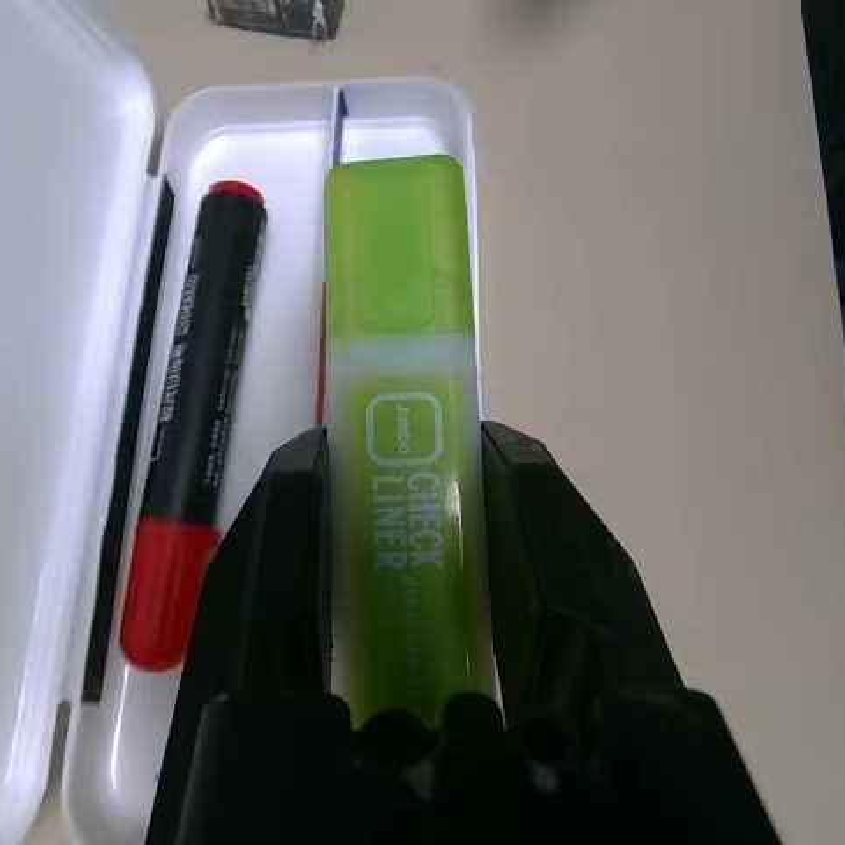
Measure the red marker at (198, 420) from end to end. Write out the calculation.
Physical size ≈ 12.1 cm
Opposite edges: (151, 670), (244, 184)
Size in pixels = √((244 - 151)² + (670 - 184)²) = 495 px
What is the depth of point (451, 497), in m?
0.104
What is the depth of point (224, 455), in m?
0.165
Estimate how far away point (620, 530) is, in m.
0.160
